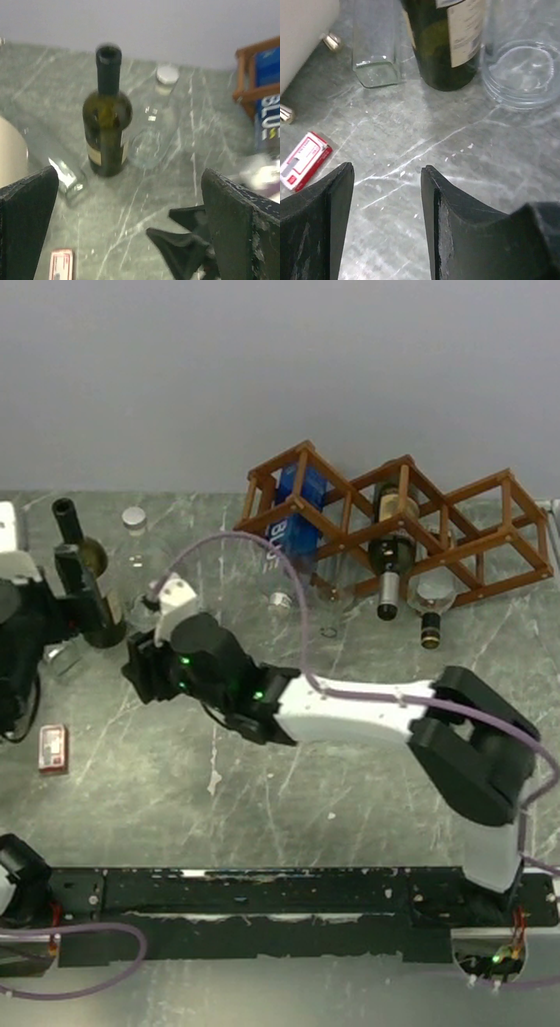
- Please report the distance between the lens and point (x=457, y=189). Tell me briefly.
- 10.3 cm from the camera.
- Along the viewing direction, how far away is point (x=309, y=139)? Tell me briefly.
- Around 30.7 cm.
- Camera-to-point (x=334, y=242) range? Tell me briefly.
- Estimated at 10.5 cm.
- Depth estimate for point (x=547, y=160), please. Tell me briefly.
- Depth: 27.2 cm.
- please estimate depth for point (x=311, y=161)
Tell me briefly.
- It's roughly 29.7 cm from the lens.
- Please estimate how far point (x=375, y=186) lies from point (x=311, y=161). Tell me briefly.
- Close to 8.5 cm.
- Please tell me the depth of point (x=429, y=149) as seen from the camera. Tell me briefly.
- Estimated at 29.6 cm.
